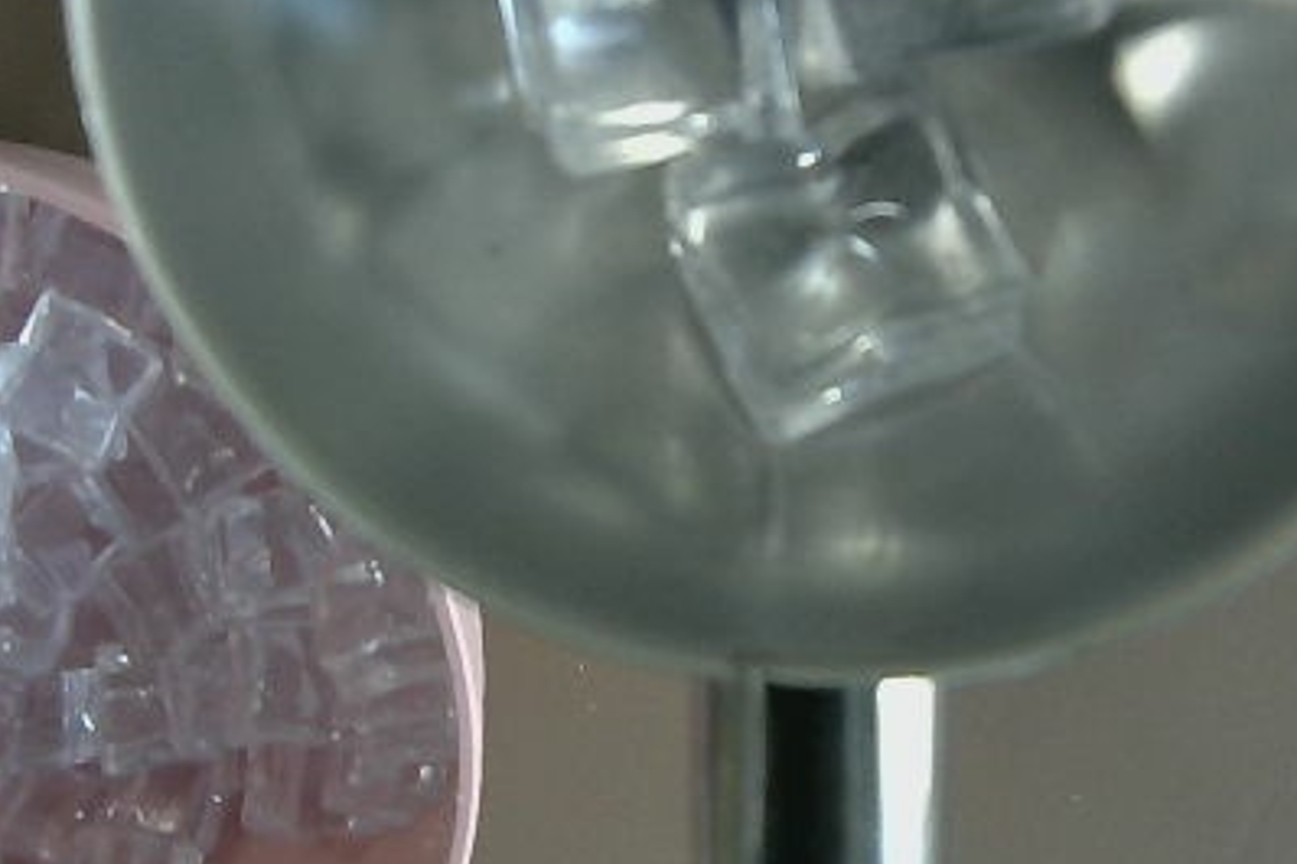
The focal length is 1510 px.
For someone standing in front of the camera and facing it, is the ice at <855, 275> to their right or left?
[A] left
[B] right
A

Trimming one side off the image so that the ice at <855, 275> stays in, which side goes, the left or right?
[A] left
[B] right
A

